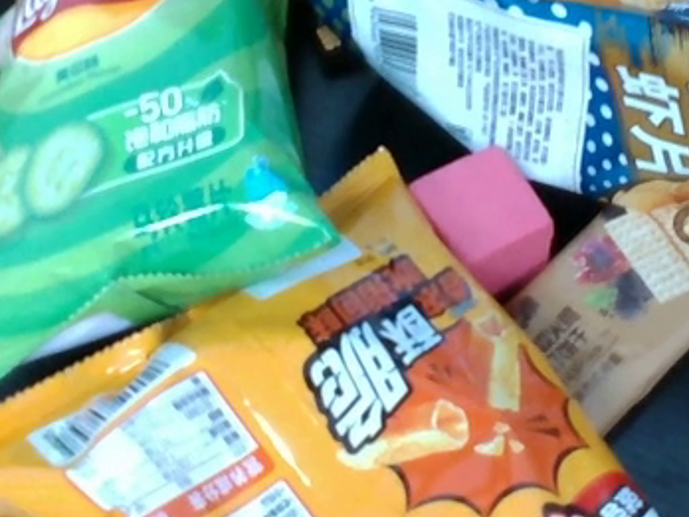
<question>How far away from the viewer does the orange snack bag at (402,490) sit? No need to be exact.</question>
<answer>313 mm</answer>
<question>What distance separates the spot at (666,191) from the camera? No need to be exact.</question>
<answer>399 mm</answer>
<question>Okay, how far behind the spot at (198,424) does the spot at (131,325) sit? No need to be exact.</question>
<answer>49 mm</answer>
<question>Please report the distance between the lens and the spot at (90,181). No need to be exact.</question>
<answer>359 mm</answer>
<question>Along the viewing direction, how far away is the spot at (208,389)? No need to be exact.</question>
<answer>327 mm</answer>
